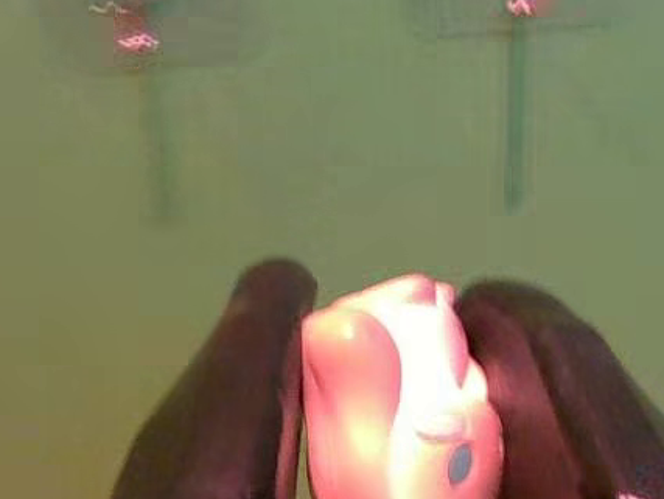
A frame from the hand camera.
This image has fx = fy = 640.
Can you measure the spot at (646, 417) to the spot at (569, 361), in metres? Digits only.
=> 0.009
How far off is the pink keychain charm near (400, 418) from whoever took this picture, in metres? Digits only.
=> 0.072
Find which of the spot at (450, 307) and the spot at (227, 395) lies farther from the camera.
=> spot at (450, 307)
